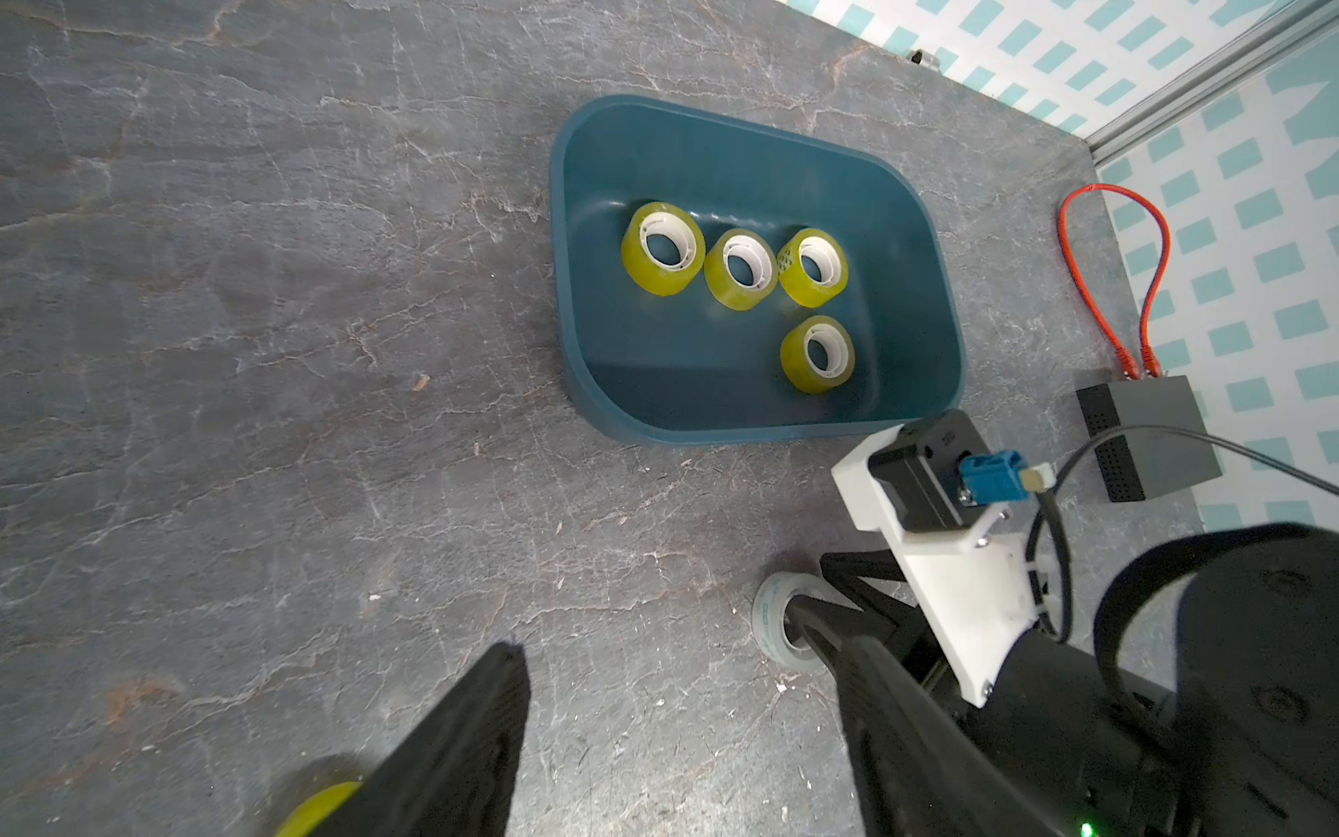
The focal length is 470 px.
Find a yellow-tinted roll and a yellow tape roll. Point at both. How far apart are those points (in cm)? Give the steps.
Yellow-tinted roll: at (811, 291), depth ≈ 32.0 cm
Yellow tape roll: at (736, 242), depth ≈ 30.4 cm
Gap across the image ≈ 5.9 cm
Depth gap = 32.0 - 30.4 = 1.6 cm
Straight-line distance = √(gap across the image² + depth gap²) = √(5.9² + 1.6²) = 6.1 cm
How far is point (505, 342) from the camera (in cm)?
24.6
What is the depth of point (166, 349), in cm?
19.1
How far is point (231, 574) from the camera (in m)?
0.183
